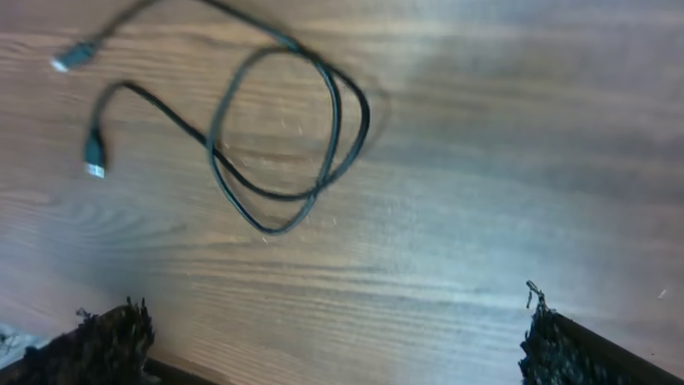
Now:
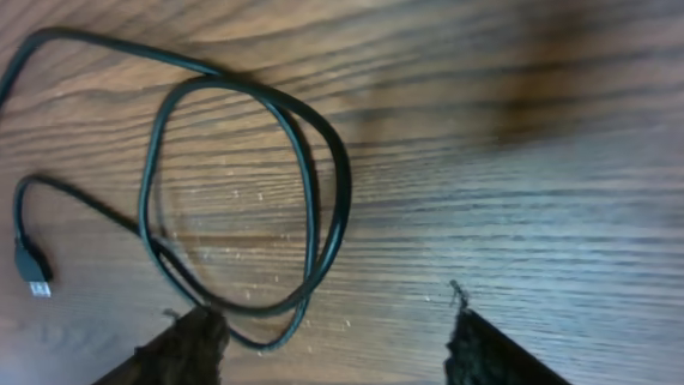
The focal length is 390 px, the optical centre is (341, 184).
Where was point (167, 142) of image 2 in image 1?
[244, 81]
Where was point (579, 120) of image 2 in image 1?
[489, 120]
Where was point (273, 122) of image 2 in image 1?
[324, 85]
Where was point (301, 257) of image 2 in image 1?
[316, 172]
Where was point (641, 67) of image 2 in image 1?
[520, 100]
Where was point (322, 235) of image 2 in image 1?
[336, 160]
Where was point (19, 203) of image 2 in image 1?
[104, 101]
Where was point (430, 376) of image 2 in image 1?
[380, 264]
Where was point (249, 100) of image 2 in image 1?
[311, 68]
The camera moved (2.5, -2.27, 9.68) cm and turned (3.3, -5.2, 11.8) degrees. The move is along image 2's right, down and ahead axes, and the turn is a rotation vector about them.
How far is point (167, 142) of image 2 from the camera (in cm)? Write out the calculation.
Same point in image 1: (244, 81)
Lens distortion: small
Corrected for the turn = (244, 81) rotated by (-3.3, 5.2, -11.8) degrees = (266, 124)
Parallax in x = 266 − 167 = 99 px
Pixels from centre = 266 − 341 = -75 px
Depth = (focal length × move right − pixels from centre × move ahead) / parallax = (390 × 2.5 − (-75) × 9.68) / 99 = (975 − (-726)) / 99 = 1701 / 99 = 17.2 cm
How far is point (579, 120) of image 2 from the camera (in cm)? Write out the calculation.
Same point in image 1: (489, 120)
Lens distortion: small
Corrected for the turn = (489, 120) rotated by (-3.3, 5.2, -11.8) degrees = (514, 107)
Parallax in x = 514 − 579 = -65 px
Pixels from centre = 514 − 341 = 173 px
Depth = (focal length × move right − pixels from centre × move ahead) / parallax = (390 × 2.5 − 173 × 9.68) / (-65) = (975 − 1674.64) / (-65) = -699.64 / (-65) = 10.8 cm
